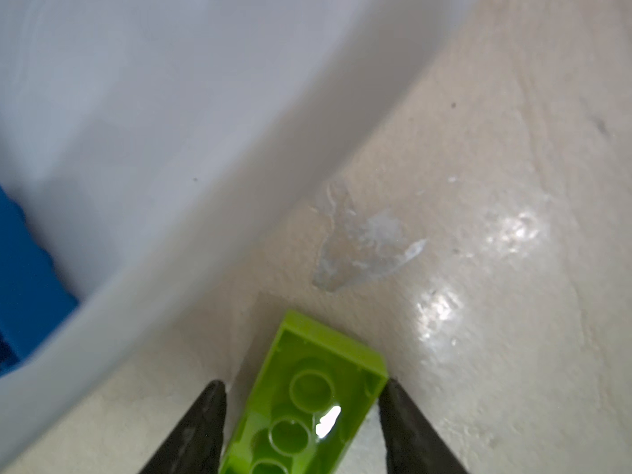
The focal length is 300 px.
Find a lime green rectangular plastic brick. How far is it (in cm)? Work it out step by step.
Pixel: (324, 376)
Edges: (247, 402), (347, 447)
Size in pixels = √((347 − 247)² + (447 − 402)²) = 110 px
Actual size ≈ 3.3 cm
Depth = focal length × actual size ÷ size in pixels = 300 × 3.3 ÷ 110 = 9.0 cm
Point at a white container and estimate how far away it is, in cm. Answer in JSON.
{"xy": [158, 99], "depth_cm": 8.5}
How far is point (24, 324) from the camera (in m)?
0.081
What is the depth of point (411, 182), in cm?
8.5
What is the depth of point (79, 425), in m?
0.115
